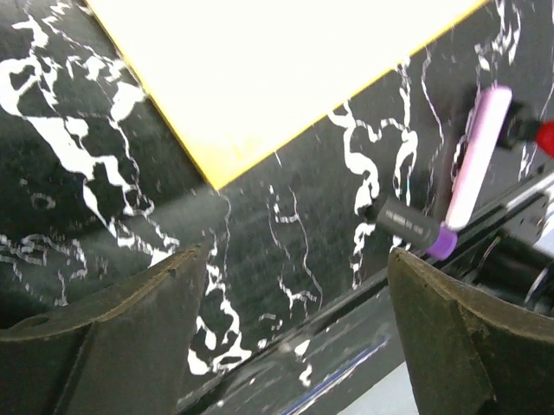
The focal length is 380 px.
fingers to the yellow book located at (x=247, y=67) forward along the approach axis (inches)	3.4
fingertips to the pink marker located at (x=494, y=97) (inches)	8.6
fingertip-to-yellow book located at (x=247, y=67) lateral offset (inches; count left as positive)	0.9
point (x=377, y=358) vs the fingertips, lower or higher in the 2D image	lower
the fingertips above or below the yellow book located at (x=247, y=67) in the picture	below
